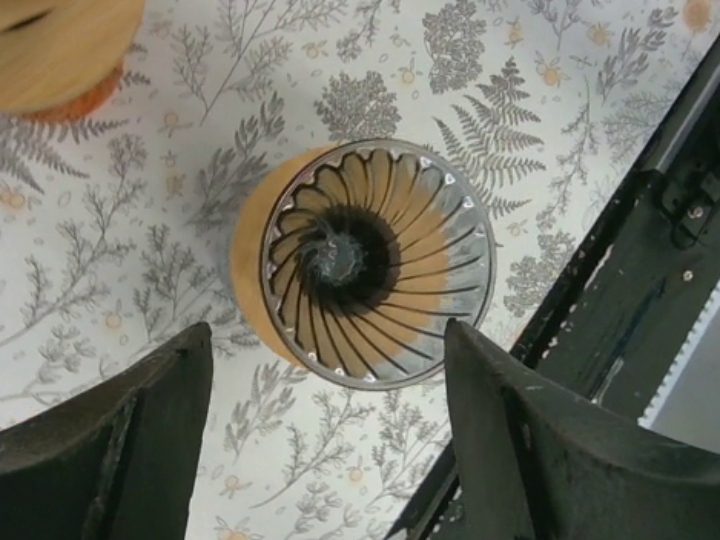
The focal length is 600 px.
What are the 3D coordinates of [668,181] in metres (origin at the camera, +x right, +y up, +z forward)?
(0.257, 0.074, 0.509)

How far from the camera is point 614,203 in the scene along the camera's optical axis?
50.2cm

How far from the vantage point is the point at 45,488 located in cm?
6.3

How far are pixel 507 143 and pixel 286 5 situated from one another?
193 mm

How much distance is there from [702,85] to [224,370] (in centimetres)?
46.5

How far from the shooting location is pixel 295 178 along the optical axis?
0.811ft

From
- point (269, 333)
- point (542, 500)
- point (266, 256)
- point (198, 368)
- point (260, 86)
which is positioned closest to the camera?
point (542, 500)

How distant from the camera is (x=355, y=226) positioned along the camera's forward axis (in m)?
0.324

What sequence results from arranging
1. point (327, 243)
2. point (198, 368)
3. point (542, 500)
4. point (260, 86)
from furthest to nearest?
point (260, 86), point (327, 243), point (198, 368), point (542, 500)

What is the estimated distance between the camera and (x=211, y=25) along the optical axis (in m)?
0.387

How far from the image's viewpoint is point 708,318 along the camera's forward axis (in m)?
0.536

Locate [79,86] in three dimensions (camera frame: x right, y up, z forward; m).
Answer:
(-0.114, 0.074, 0.237)

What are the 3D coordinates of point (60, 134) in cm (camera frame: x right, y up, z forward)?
(-18.5, 8.4, 36.1)

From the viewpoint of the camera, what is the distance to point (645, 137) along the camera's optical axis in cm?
50.8

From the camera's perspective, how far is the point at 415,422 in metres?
0.452

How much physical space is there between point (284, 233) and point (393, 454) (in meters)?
0.245

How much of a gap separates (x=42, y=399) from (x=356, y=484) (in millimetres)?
222

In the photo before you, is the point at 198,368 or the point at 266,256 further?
the point at 266,256

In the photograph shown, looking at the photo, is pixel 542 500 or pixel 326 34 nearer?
pixel 542 500

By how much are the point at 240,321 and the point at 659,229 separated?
357 mm

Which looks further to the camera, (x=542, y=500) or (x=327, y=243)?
(x=327, y=243)

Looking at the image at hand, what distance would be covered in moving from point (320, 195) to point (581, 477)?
0.217 meters

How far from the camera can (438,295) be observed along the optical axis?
0.977ft
